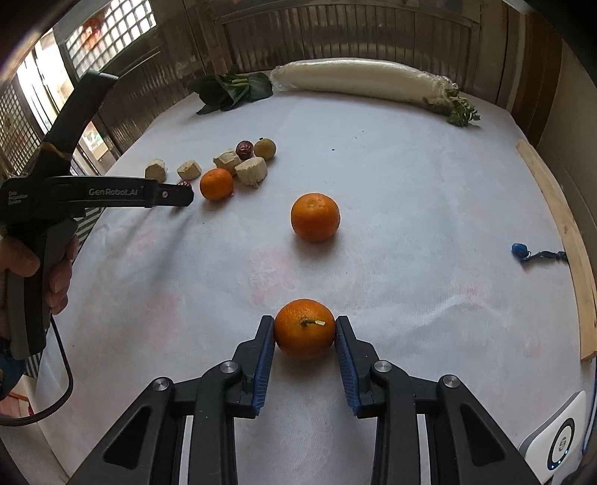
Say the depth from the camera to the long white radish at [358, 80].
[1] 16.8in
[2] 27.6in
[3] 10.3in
3
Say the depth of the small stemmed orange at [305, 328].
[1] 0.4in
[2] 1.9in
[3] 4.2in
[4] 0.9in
3
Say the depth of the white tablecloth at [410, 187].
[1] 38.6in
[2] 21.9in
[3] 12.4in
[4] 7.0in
4
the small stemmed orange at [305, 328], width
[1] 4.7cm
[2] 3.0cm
2
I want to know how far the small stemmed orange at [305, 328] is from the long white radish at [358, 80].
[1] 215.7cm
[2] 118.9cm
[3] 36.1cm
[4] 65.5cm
3
